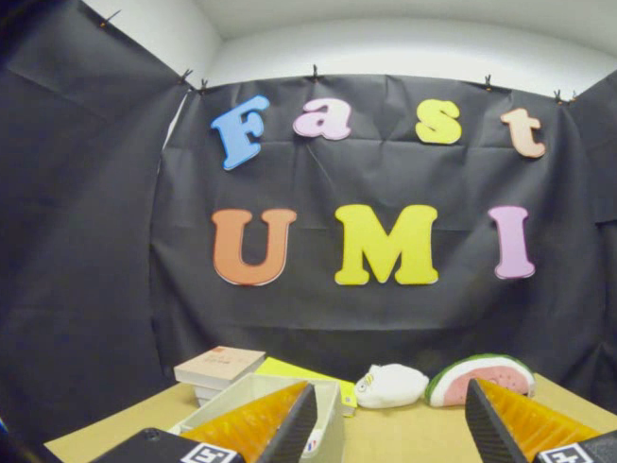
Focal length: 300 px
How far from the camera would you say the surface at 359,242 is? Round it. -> 101cm.
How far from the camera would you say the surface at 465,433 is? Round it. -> 41cm.
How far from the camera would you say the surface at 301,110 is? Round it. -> 117cm.
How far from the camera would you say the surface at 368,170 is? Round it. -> 105cm.
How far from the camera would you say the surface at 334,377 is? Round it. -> 93cm.
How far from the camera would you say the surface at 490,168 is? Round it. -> 97cm.
